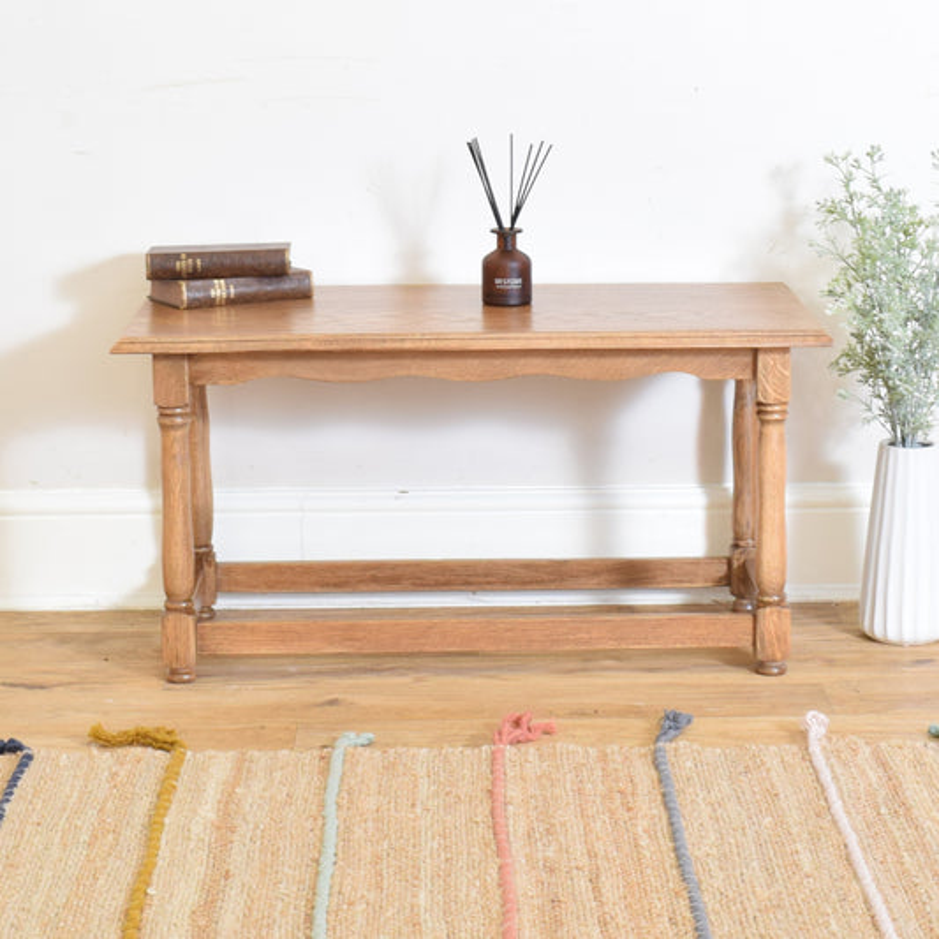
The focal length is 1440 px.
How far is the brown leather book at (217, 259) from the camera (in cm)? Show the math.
Endpoints: (145, 264), (290, 259)
Physical size ≈ 26.9 cm
Size in pixels = sqrt((290 - 145)^2 + (264 - 259)^2) = 145 px
Depth = focal length * physical size / size in pixels = 1440 * 26.9 / 145 = 267.1 cm
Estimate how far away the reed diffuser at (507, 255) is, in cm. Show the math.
Endpoints: (511, 135), (511, 308)
Physical size ≈ 31.6 cm
Size in pixels = 308 - 135 = 173 px
Depth = focal length * physical size / size in pixels = 1440 * 31.6 / 173 = 263.0 cm
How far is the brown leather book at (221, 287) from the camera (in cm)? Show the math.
Endpoints: (149, 296), (312, 282)
Physical size ≈ 30.3 cm
Size in pixels = sqrt((312 - 149)^2 + (296 - 282)^2) = 164 px
Depth = focal length * physical size / size in pixels = 1440 * 30.3 / 164 = 266.0 cm
